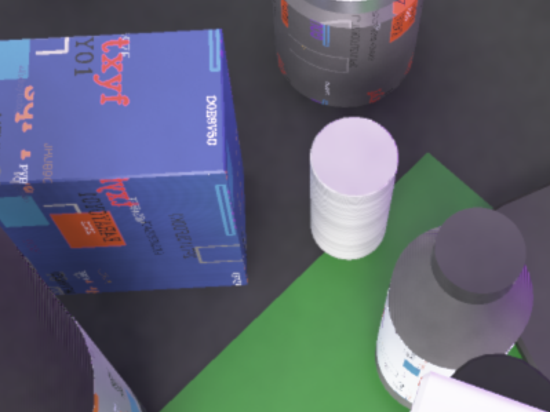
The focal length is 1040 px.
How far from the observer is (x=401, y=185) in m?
0.519

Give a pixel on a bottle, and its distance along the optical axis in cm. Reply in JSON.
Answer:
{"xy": [452, 299], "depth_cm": 35.7}

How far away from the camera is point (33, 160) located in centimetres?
38.0

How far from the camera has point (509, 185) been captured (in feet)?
1.699

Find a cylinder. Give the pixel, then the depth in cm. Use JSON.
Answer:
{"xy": [352, 186], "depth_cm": 43.1}

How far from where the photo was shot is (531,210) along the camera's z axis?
1.643 feet

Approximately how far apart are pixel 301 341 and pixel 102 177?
15.6 centimetres

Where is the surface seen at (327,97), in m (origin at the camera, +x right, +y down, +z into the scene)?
(0.026, -0.055, 0.523)

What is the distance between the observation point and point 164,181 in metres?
0.381

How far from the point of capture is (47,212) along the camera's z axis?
1.328 ft

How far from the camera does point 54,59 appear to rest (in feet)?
1.295

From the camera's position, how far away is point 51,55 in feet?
1.297

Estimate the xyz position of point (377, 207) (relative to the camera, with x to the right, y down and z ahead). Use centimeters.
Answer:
(4.4, 0.1, 44.8)
